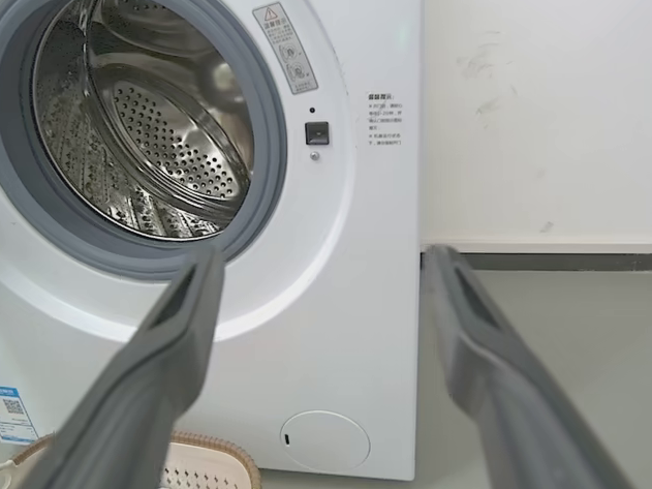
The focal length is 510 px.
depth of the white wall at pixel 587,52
approximately 94.5 cm

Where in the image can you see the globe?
The camera can't see the globe from here.

